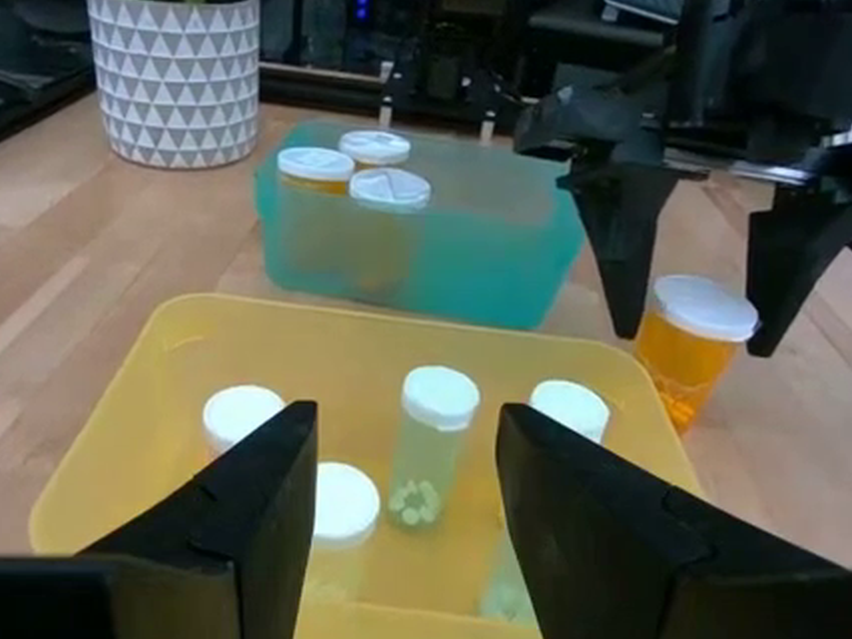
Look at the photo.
Question: tcp to the yellow bin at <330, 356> along the approach axis, how far
(in m) Roughly is fine. Number only.
Answer: 0.15

Question: The yellow bin — left of the gripper or not? Return a boolean.
Answer: true

Question: how far forward along the tool axis is the small bottle at <439, 394> relative to the finger tips
(in m) Roughly is fine. Number only.
Answer: 0.11

